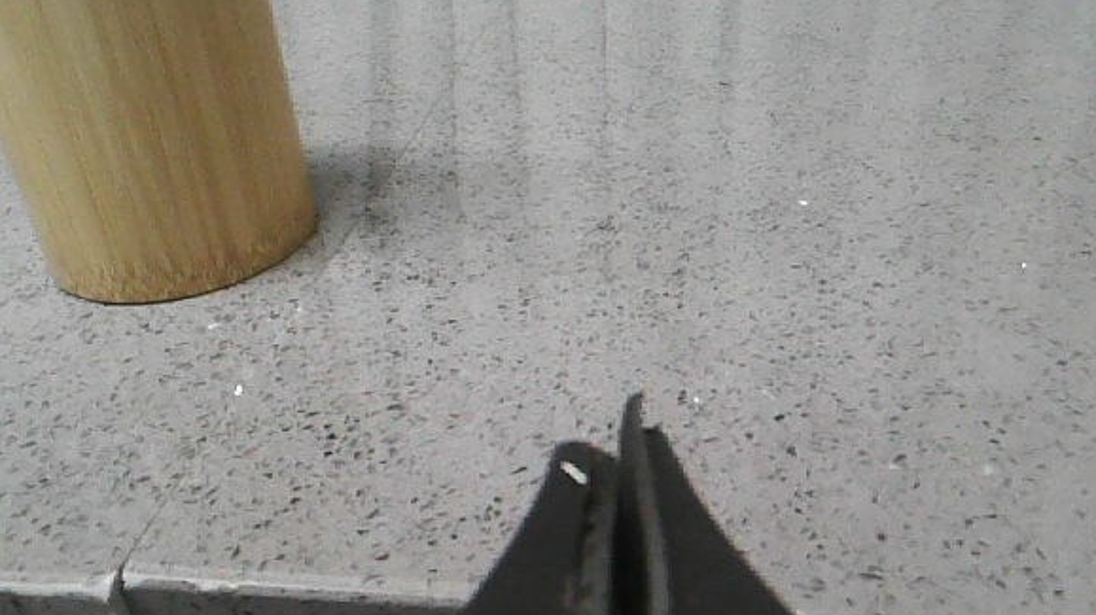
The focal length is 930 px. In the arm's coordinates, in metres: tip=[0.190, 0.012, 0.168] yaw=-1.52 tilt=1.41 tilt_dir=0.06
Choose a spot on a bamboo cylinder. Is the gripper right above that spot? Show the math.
Bamboo cylinder: pixel (139, 59)
Where the gripper would land: below the picture
Offset right in the picture ≈ -0.119 m
Offset up in the picture ≈ 0.146 m
Picture right, in the arm's axes = (cos(yaw), sin(yaw)) = (cos(-1.52), sin(-1.52)) = (0.051, -0.999)
Picture up, in the arm's axes = (-sin(yaw), cos(yaw)) = (0.999, 0.051)
Move = offset right × picture right + offset up × picture up = -0.119 × (0.051, -0.999) + 0.146 × (0.999, 0.051) = (0.140, 0.126) m
Goal = tip + move = (0.190, 0.012) + (0.140, 0.126) = (0.330, 0.138) m
Distance to move = √(0.140² + 0.126²) = 0.188 m
Lined up (within 0.02 m)? 0.188 ≥ 0.02, so no
